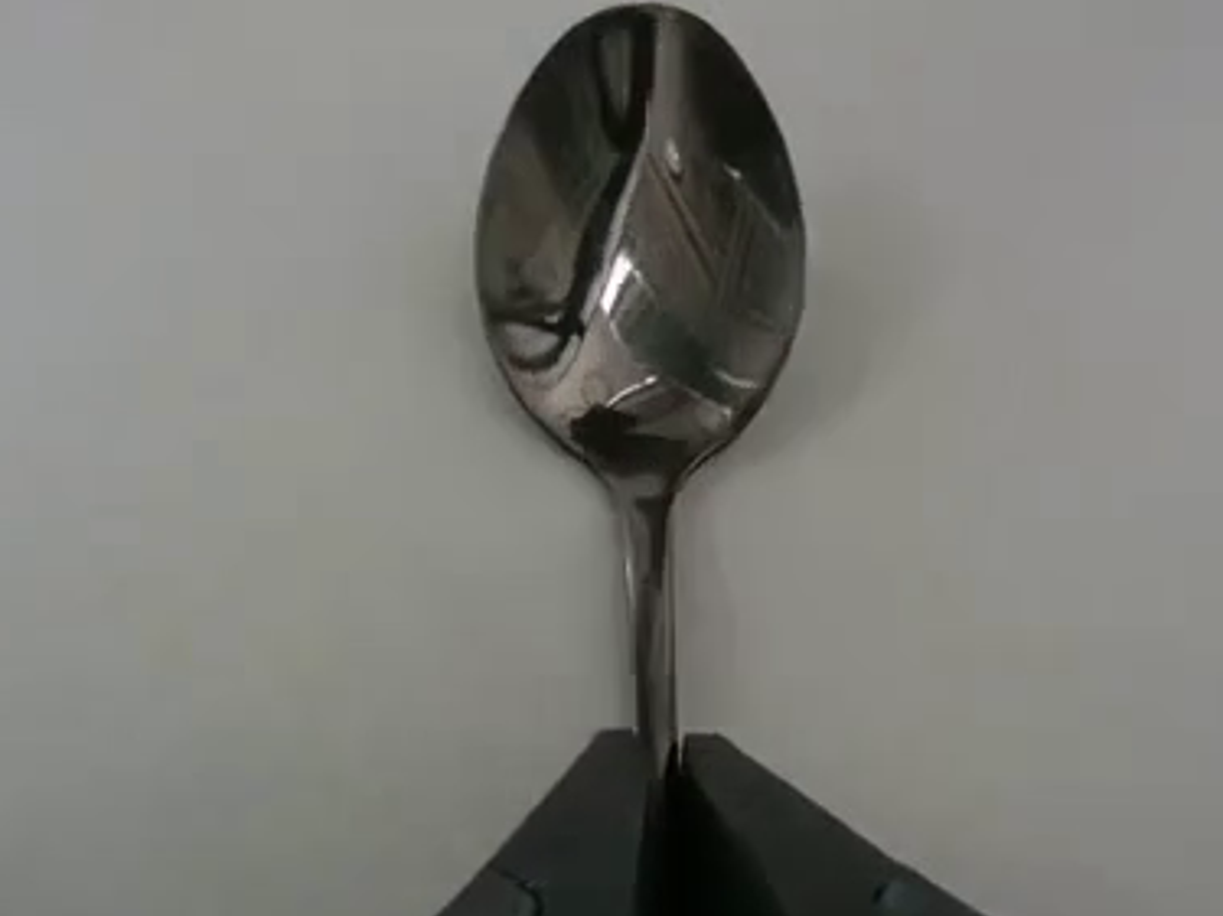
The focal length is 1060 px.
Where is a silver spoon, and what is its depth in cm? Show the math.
Position in the image: (644, 223)
Edge pixels: (484, 322), (761, 407)
Size in pixels = sqrt((761 - 484)^2 + (407 - 322)^2) = 290 px
True size: about 3.2 cm
Distance from the camera = focal length * true size / size in pixels = 1060 * 3.2 / 290 = 11.7 cm
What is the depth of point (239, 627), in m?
0.113
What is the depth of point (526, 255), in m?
0.117
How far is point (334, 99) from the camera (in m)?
0.140
